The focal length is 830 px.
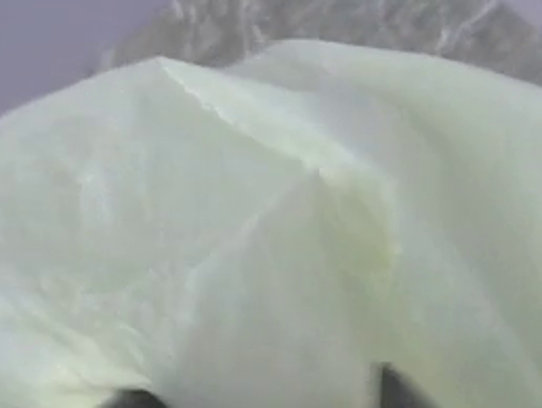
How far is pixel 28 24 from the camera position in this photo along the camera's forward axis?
65.8cm

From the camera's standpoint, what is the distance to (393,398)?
0.126 m

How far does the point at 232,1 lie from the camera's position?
25.95 inches

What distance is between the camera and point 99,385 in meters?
0.159

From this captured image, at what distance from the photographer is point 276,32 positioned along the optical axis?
24.25 inches
